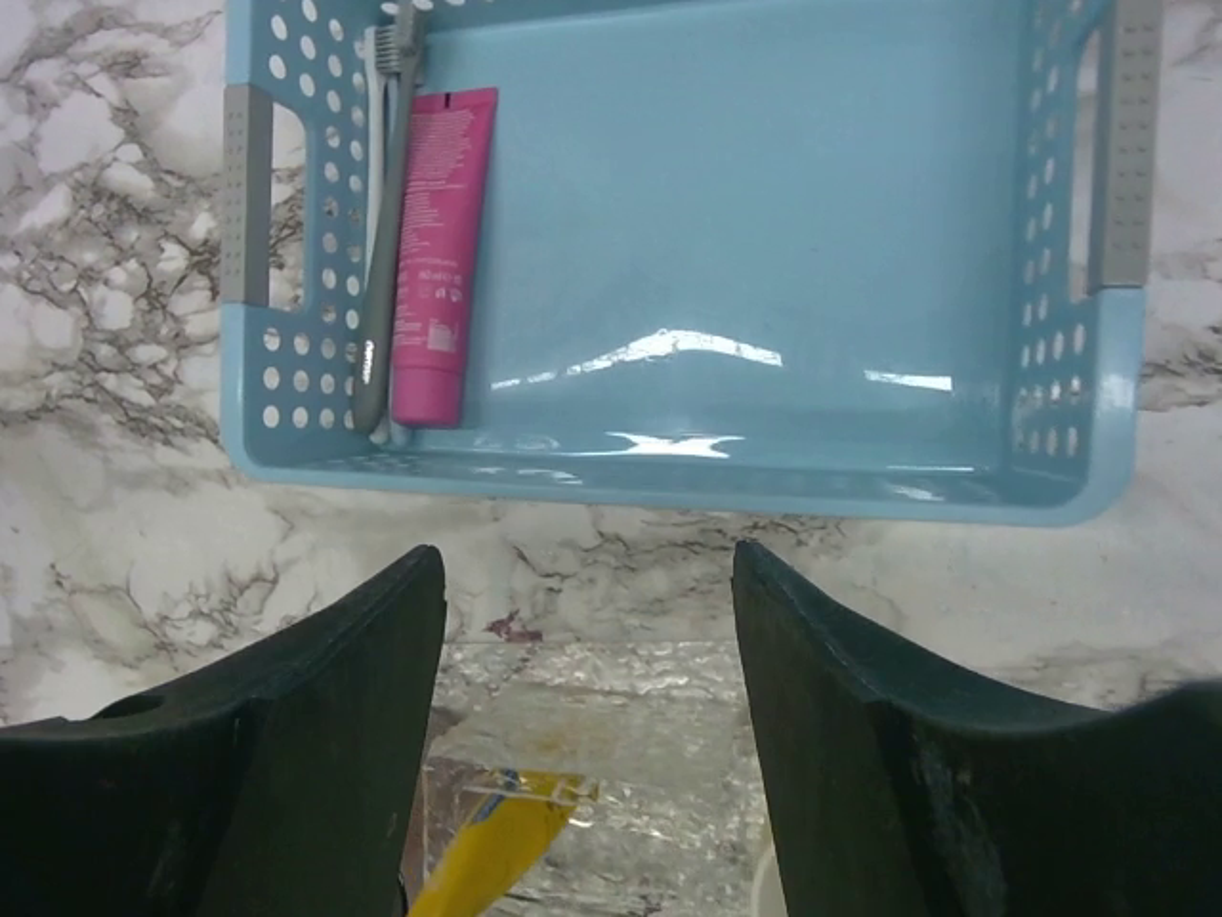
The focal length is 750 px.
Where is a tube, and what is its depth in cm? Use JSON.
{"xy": [451, 123], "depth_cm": 32.7}
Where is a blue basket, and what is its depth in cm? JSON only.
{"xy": [774, 277], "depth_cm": 30.1}
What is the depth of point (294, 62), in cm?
28.7
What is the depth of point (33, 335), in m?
0.41
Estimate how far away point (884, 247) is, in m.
0.29
